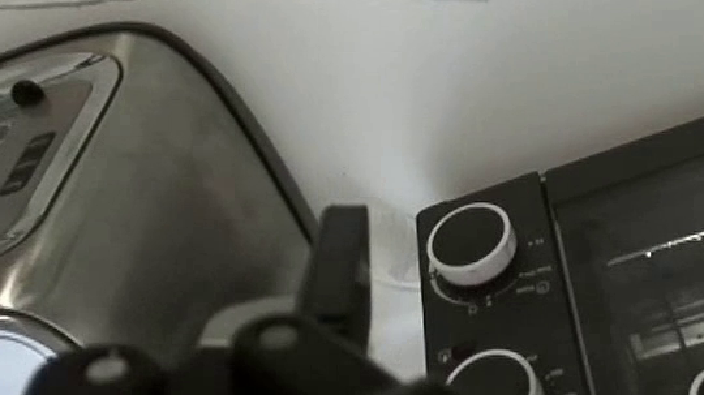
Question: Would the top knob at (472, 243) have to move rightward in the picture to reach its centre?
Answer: no

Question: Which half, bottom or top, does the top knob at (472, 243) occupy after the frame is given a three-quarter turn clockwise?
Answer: top

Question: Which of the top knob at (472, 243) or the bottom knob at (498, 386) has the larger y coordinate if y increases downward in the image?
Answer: the bottom knob

